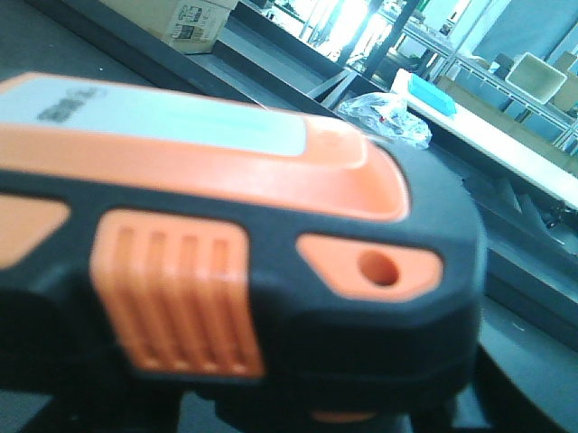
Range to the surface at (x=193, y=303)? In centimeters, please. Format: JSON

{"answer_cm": 5.8}

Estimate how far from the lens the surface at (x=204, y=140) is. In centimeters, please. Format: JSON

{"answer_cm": 7.4}

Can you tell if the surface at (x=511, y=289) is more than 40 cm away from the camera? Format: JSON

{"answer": true}

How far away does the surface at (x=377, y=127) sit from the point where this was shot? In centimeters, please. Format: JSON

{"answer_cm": 146.8}

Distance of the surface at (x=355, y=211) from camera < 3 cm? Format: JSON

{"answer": false}

